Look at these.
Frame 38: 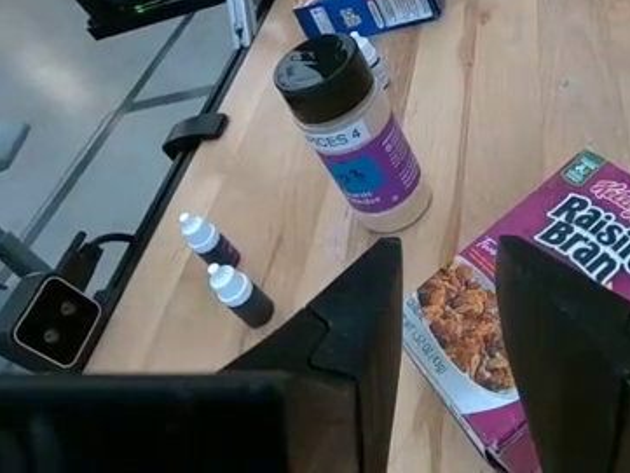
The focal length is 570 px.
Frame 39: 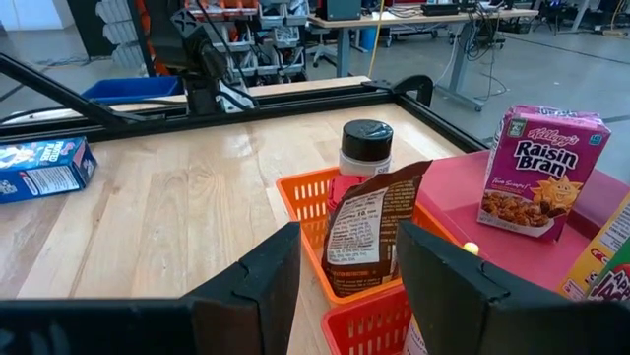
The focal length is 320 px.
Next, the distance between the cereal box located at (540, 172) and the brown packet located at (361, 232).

7.3 inches

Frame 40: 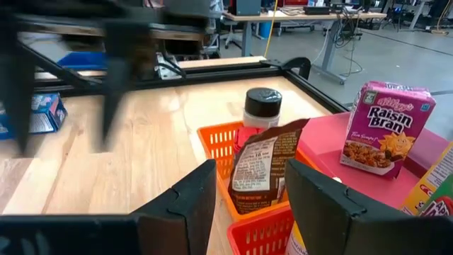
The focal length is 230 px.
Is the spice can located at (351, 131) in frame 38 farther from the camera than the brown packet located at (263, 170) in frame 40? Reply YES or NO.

YES

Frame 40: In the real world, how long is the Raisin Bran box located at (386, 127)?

4.8 inches

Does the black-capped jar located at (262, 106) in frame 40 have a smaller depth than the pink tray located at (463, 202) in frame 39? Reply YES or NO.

YES

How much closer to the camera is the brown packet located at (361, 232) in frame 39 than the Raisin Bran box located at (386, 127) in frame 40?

2.3 inches

